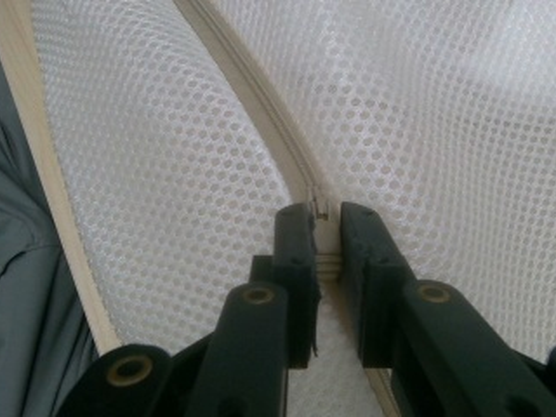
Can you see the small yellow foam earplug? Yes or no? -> no
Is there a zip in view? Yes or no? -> yes
